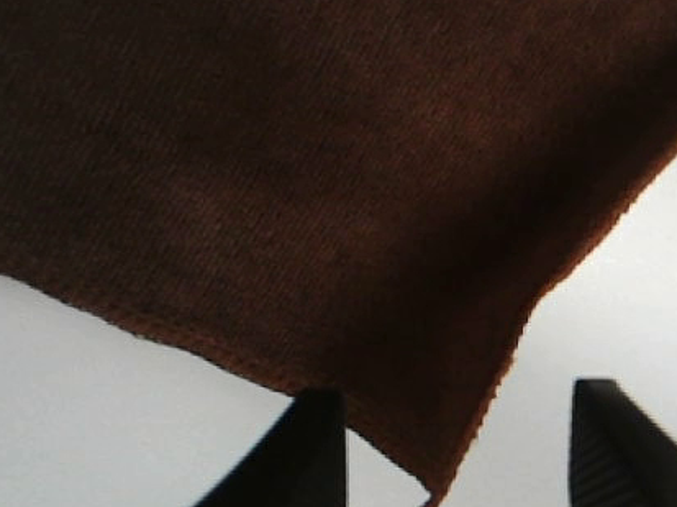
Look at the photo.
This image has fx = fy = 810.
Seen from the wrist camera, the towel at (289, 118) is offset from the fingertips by 0.028 m to the left.
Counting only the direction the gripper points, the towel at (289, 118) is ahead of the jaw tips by 0.043 m.
